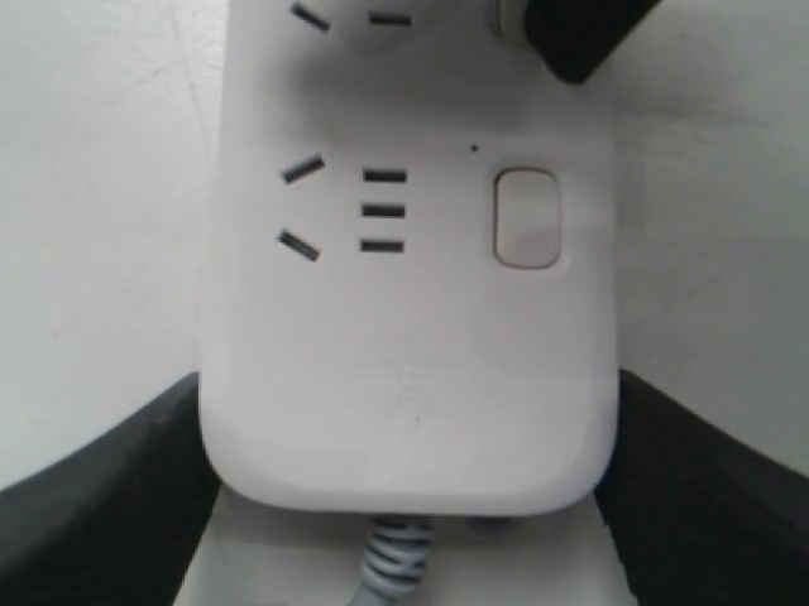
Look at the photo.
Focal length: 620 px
Verify: TCP axis passes within 40 millimetres of the switch at pixel (x=526, y=192). Answer: no
how far is the hand from the power strip at pixel (x=408, y=322) at the finger tips
Roughly is fine. Say it as you would aloud. Answer: twenty-eight millimetres
How much approach distance remains between the fingertips and the switch at pixel (x=526, y=192)? Roughly is fine. Say it as you would aloud. Answer: eight millimetres
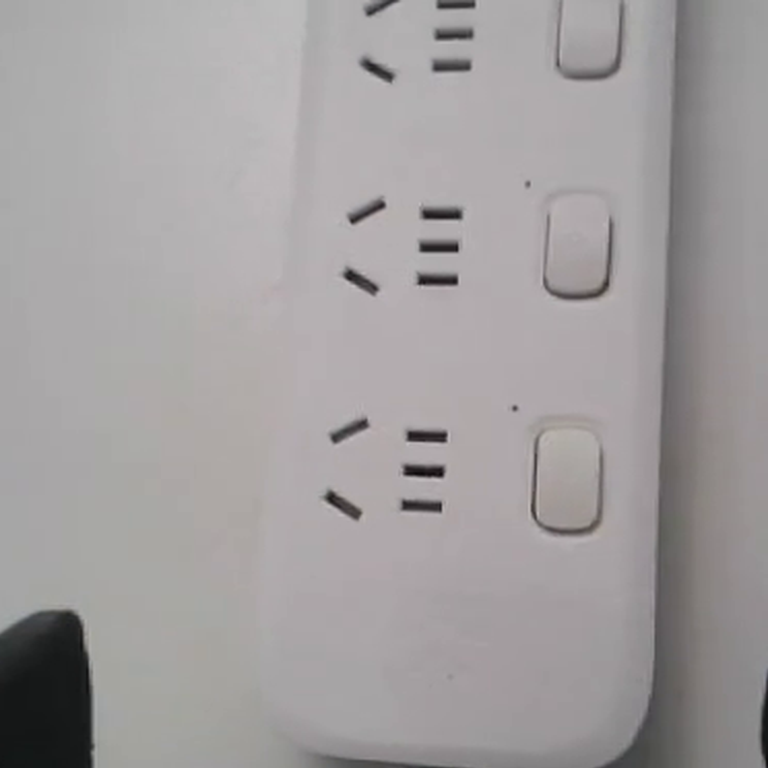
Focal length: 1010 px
Verify: TCP axis passes within 10 millimetres of the switch at pixel (x=570, y=459). Answer: no
how far is the hand from the power strip at pixel (x=459, y=579) at the finger tips
Roughly is fine. Say it as you would aloud. Answer: fifty-seven millimetres
How much approach distance remains between the fingertips and the switch at pixel (x=570, y=459)? Roughly is fine. Say it as you would aloud. Answer: sixty-three millimetres
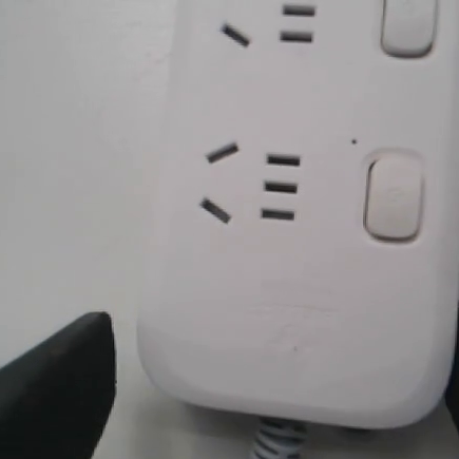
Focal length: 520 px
Verify: TCP axis passes within 40 millimetres of the switch at pixel (x=409, y=21). Answer: no
how far is the hand from the power strip at pixel (x=302, y=292) at the finger tips
Roughly is fine. Say it as you would aloud. Answer: twenty-one millimetres
How much approach distance remains between the fingertips and the switch at pixel (x=409, y=21)? Roughly is fine. Say it as you would aloud. Answer: twenty-six millimetres
